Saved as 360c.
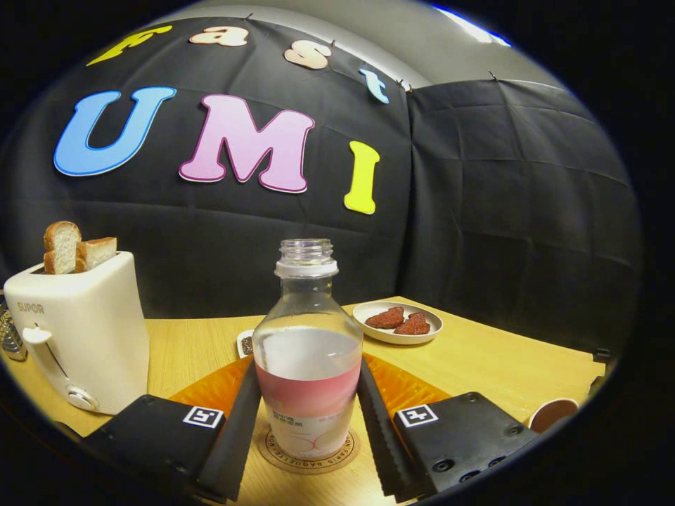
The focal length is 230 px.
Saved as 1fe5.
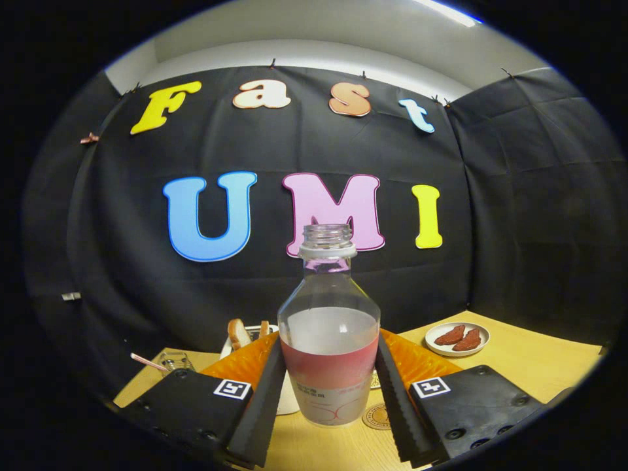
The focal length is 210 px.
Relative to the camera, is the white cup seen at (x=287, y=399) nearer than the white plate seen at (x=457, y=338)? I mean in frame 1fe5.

yes

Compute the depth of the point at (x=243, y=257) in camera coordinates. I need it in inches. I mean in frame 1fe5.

approximately 23.8 in

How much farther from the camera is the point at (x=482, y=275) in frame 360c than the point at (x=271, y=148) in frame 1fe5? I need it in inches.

8.6 in

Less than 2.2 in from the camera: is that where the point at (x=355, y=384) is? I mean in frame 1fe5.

no

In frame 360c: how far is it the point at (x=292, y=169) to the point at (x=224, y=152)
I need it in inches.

approximately 7.6 in

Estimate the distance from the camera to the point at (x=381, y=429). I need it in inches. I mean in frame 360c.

approximately 2.4 in

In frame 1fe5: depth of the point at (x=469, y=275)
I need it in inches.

approximately 34.3 in

